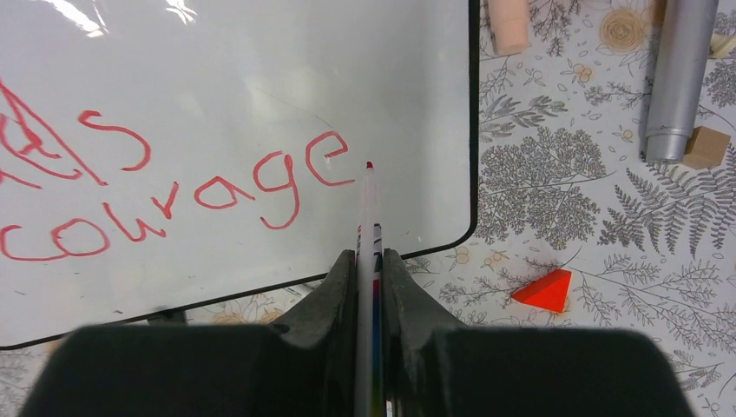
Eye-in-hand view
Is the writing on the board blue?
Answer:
No, the writing is red.
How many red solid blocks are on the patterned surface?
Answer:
One
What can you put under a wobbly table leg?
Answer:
A folded piece of paper
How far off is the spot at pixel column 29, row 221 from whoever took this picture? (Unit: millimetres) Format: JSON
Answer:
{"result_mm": 229}
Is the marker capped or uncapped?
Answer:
Uncapped
